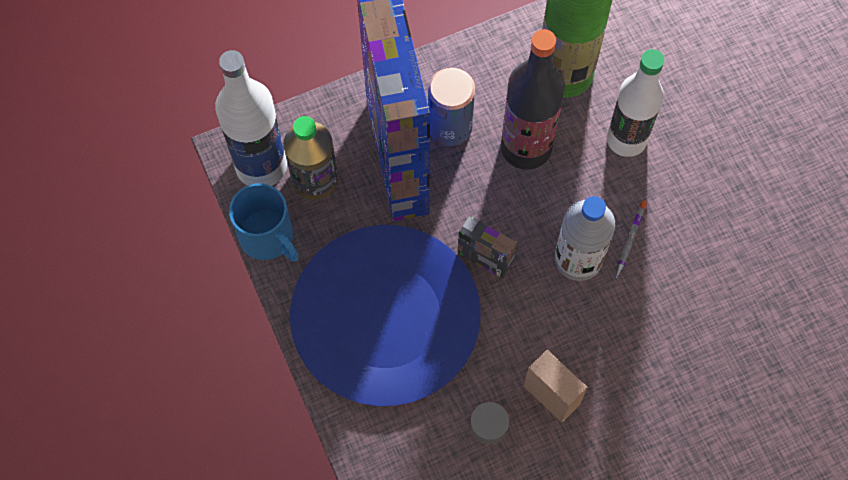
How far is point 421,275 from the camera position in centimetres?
177.6

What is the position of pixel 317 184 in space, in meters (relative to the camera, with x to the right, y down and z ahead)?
(-0.150, -0.078, 1.779)

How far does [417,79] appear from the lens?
60.80 inches

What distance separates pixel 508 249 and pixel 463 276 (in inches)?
3.60

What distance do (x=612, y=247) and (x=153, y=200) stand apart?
1114 millimetres

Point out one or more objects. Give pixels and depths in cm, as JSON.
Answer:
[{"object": "box", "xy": [554, 386], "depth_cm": 162.5}, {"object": "cylinder", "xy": [489, 423], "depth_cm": 167.0}]

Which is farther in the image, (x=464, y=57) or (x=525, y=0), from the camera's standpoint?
(x=525, y=0)

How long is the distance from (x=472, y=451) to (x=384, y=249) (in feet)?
1.022

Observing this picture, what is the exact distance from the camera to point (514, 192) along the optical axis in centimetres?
182.8

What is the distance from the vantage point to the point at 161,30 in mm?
2698

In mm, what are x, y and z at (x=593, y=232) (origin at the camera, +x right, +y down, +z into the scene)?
(221, -10, 1644)

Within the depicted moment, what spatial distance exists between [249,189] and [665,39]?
680 millimetres

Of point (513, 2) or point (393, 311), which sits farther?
point (513, 2)

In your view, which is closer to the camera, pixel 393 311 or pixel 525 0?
pixel 393 311

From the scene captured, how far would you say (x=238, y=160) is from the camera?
5.766ft

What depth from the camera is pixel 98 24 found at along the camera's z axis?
8.871 feet

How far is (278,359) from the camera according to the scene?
7.948 ft

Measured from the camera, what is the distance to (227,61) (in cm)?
156.7
